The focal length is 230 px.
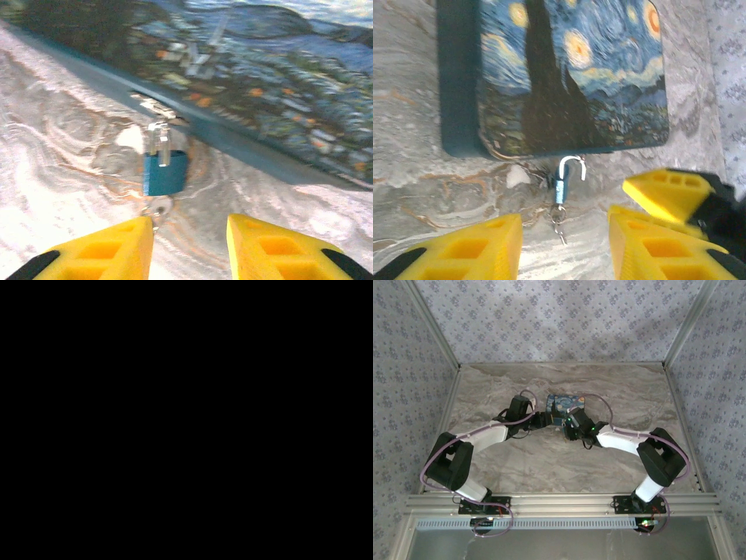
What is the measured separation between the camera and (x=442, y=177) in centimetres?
14.9

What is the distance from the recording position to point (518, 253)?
0.088m

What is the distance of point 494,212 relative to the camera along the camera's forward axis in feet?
0.558

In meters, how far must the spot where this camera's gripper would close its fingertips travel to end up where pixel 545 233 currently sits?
0.117

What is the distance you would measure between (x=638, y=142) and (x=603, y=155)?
0.091 metres

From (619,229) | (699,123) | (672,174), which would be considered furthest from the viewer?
(699,123)

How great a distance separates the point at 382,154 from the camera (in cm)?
12.9

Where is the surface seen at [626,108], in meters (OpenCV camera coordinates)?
(0.046, -0.023, 0.162)

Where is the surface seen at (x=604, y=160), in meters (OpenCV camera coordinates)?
(0.047, 0.022, 0.258)

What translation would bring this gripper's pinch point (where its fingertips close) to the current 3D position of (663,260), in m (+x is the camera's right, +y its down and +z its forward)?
(0.025, -0.004, -0.035)

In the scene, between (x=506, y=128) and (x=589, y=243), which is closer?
(x=506, y=128)

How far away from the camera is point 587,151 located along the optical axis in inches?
5.24

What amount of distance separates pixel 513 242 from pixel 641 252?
0.043 m

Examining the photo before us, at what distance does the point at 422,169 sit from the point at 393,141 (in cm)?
2.3

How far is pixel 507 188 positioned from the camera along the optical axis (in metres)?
0.178

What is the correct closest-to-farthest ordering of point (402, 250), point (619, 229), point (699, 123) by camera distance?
point (619, 229)
point (402, 250)
point (699, 123)

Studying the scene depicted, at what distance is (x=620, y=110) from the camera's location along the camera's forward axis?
15.6cm

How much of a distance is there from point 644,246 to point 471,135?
0.077 metres

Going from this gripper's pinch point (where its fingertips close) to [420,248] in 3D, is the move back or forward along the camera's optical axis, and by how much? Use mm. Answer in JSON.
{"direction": "back", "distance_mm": 29}

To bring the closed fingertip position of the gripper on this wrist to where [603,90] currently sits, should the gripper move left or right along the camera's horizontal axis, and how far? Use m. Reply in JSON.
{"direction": "right", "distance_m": 0.025}

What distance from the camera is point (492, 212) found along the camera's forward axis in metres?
0.169

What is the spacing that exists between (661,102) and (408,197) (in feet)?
0.664

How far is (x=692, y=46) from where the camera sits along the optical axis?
1.568ft

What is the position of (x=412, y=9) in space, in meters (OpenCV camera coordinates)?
(-0.095, -0.084, 0.144)

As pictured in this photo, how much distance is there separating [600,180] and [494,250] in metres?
0.199

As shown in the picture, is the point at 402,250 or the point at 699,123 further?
the point at 699,123

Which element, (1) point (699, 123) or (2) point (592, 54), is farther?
(1) point (699, 123)
